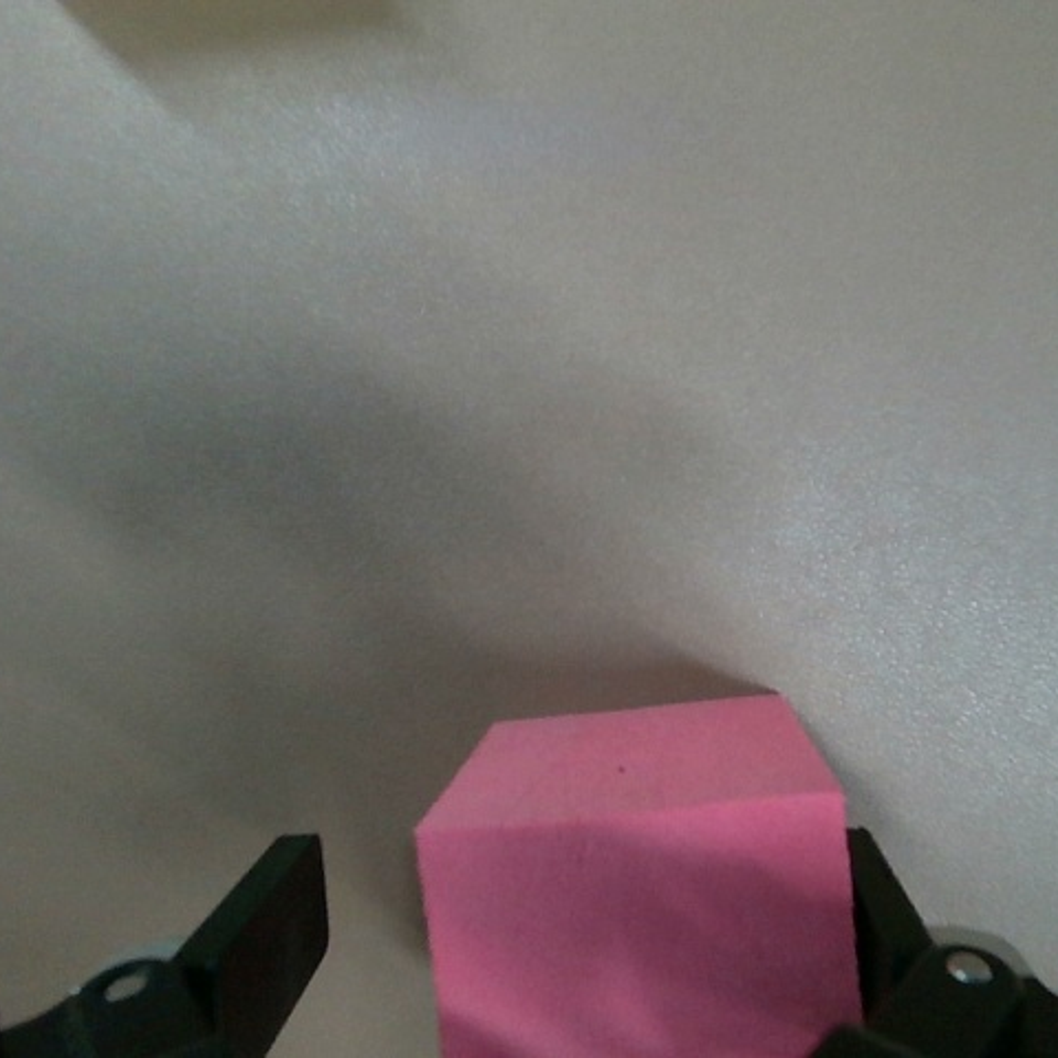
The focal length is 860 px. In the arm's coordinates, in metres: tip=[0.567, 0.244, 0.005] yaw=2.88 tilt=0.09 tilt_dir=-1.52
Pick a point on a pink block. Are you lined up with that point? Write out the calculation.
Pink block: pixel (635, 871)
Spot straight below the gripper: (577, 843)
Gap right in the image ≈ 0.012 m
Gap up in the image ≈ 0.016 m, ignoring height (the point only appears below the landing spot because of the viewpoint)
Image right, in the arm's axes = (cos(yaw), sin(yaw)) = (cos(2.88), sin(2.88)) = (-0.966, 0.259)
Image up, in the arm's axes = (-sin(yaw), cos(yaw)) = (-0.259, -0.966)
Move = gap right × image right + gap up × image up = 0.012 × (-0.966, 0.259) + 0.016 × (-0.259, -0.966) = (-0.016, -0.012) m
Goal = tip + move = (0.567, 0.244) + (-0.016, -0.012) = (0.551, 0.232) m
Length of the move = √((-0.016)² + (-0.012)²) = 0.02000 m
Lined up (within 0.02 m)? 0.02000 ≥ 0.02, so no
